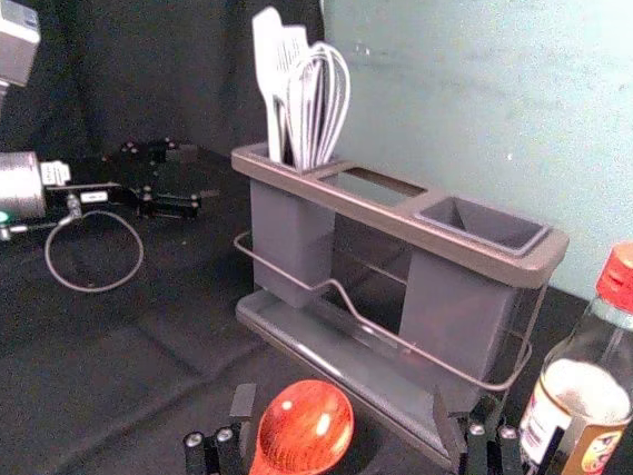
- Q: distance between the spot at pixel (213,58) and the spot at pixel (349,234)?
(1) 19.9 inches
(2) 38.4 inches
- (1) 19.9 inches
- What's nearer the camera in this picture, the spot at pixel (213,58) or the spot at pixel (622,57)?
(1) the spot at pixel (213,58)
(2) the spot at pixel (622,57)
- (2) the spot at pixel (622,57)
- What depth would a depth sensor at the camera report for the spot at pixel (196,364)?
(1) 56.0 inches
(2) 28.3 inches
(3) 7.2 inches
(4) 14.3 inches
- (4) 14.3 inches
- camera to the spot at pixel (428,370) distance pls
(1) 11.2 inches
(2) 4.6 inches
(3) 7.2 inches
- (1) 11.2 inches
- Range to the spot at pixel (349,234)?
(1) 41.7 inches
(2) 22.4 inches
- (2) 22.4 inches
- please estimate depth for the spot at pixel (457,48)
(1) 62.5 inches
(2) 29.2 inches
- (2) 29.2 inches
